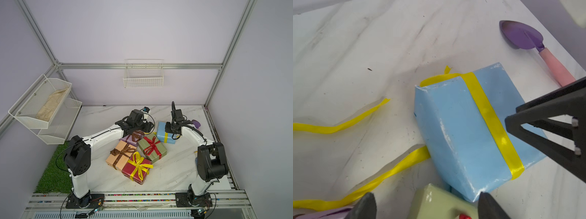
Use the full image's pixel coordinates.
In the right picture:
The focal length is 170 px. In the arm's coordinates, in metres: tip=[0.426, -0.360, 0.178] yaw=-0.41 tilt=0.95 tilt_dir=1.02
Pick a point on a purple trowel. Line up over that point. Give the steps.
Purple trowel: pixel (522, 34)
Spot straight below the gripper: (407, 199)
Offset right in the picture ~ 0.230 m
Offset up in the picture ~ 0.301 m
Picture right, in the arm's axes = (cos(yaw), sin(yaw)) = (cos(-0.41), sin(-0.41)) = (0.917, -0.399)
Picture up, in the arm's axes = (-sin(yaw), cos(yaw)) = (0.399, 0.917)
Move = offset right * picture right + offset up * picture up = 0.230 * (0.917, -0.399) + 0.301 * (0.399, 0.917) = (0.331, 0.184) m
New position = tip + move = (0.426, -0.360) + (0.331, 0.184) = (0.757, -0.176) m
Length of the move = sqrt(0.331**2 + 0.184**2) = 0.379 m
Lined up before moving (within 0.02 m)? 0.379 >= 0.02, so no
